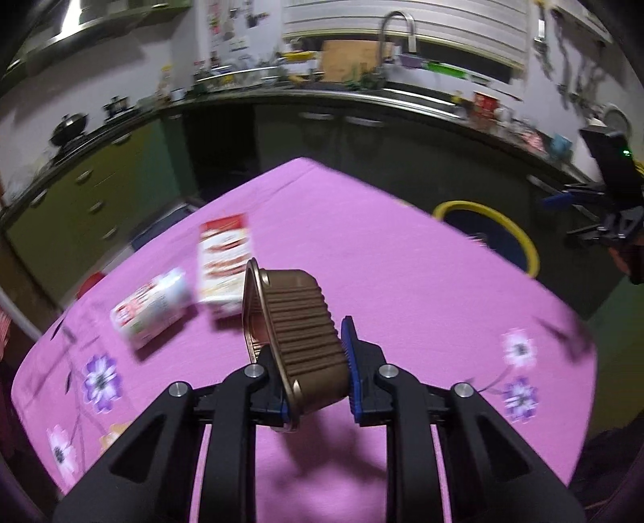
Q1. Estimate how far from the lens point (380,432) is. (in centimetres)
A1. Approximately 15.0 cm

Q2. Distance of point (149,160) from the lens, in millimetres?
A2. Approximately 1253 mm

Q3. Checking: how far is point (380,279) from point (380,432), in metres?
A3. Approximately 0.151 m

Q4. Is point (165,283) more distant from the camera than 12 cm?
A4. Yes

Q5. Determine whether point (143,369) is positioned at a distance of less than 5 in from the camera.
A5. No

